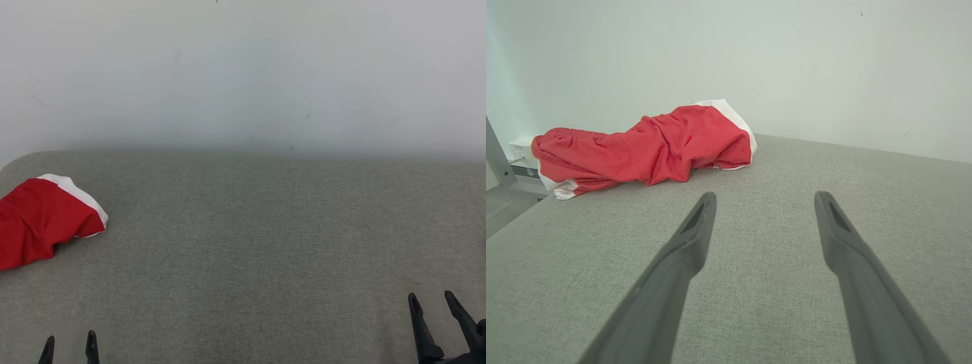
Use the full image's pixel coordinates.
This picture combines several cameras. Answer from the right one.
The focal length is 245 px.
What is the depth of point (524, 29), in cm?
62.2
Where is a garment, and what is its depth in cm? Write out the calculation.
Pixel: (646, 146)
Edge pixels: (538, 169), (751, 130)
Size in the image = sqrt((751 - 538)**2 + (169 - 130)**2) = 217 px
Physical size ~ 26.1 cm
Distance from the camera = focal length * physical size / size in the image = 245 * 26.1 / 217 = 29.5 cm
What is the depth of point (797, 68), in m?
0.582
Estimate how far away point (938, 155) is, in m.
0.631
